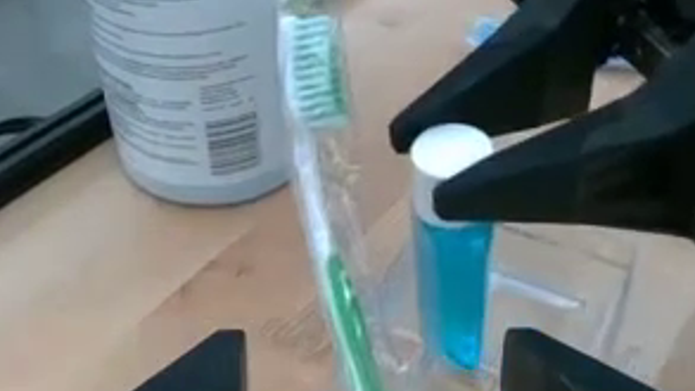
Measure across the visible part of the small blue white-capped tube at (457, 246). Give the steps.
Actual size: about 2.1 cm
Edge pixels: (413, 246), (489, 246)
Size in the image = 489 - 413 = 76 px
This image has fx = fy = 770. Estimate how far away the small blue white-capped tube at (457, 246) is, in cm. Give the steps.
Depth = focal length * actual size / size in the image = 770 * 2.1 / 76 = 21.3 cm
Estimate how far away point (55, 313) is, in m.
0.340
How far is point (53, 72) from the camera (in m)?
2.043
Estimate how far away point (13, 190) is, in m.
0.393
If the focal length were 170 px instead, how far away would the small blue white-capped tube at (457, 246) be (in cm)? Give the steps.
Depth = focal length * actual size / size in the image = 170 * 2.1 / 76 = 4.7 cm
